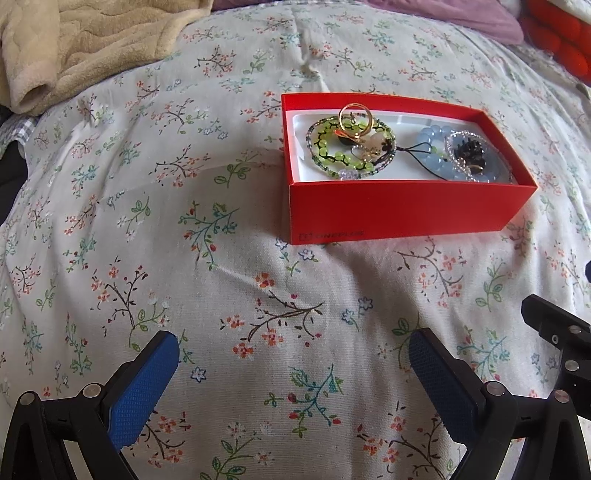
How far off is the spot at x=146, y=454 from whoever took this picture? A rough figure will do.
0.11 meters

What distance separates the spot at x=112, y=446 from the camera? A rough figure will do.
0.04 meters

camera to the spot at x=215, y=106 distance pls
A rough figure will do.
0.25 meters

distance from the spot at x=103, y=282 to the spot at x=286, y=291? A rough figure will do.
0.14 meters

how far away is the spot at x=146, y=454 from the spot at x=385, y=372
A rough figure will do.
0.16 meters

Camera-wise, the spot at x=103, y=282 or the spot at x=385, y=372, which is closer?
the spot at x=385, y=372

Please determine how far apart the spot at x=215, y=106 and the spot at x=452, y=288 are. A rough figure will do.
0.27 meters

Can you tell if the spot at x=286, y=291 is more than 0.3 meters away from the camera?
nope

